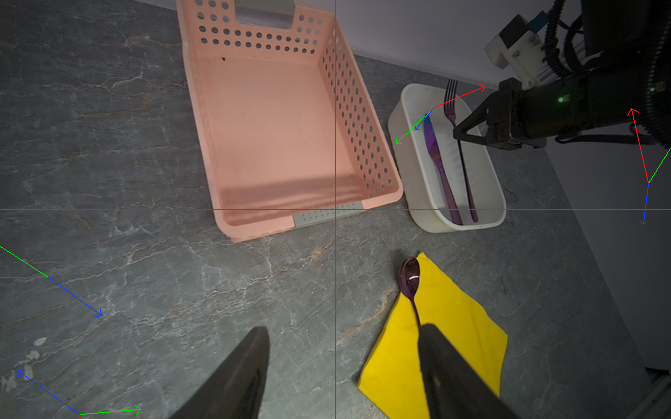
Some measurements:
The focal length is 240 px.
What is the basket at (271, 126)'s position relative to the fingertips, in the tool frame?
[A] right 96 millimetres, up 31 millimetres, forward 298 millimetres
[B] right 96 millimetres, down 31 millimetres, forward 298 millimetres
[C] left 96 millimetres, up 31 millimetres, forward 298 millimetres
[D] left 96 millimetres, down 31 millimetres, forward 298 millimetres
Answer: [C]
